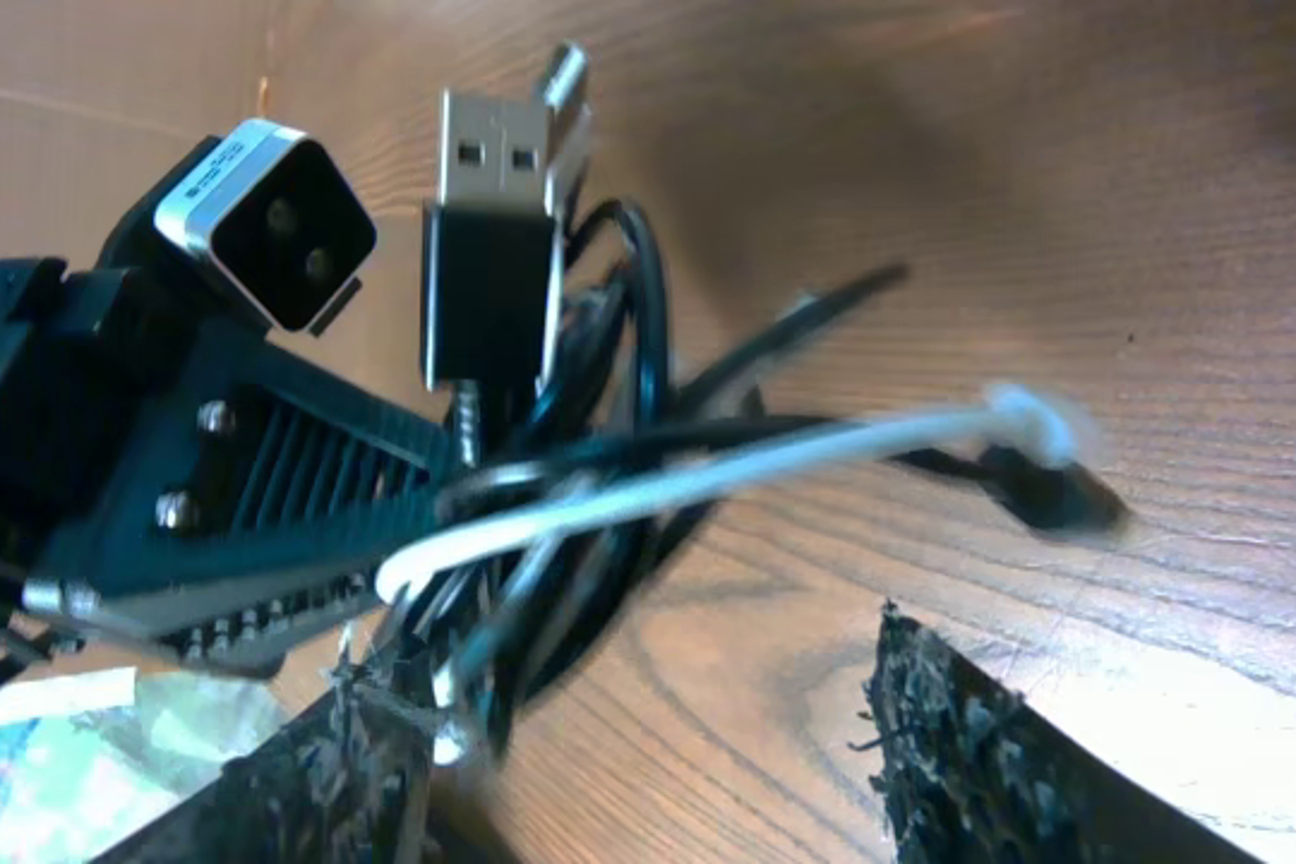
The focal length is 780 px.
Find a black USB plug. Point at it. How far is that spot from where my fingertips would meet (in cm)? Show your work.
Where the fingertips would meet: at (631, 714), depth ~ 9.5 cm
Black USB plug: at (488, 219), depth ~ 13.0 cm
Forward = object depth - fingertip depth = 13.0 - 9.5 = 3.5 cm
Right of the fingertips ~ -2.4 cm
Down from the fingertips ~ -7.0 cm
Straight-line distance = sqrt(forward**2 + right**2 + down**2) = sqrt(3.5**2 + (-2.4)**2 + (-7.0)**2) = 8.2 cm
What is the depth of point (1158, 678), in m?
0.19
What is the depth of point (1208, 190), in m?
0.18
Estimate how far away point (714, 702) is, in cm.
30.6
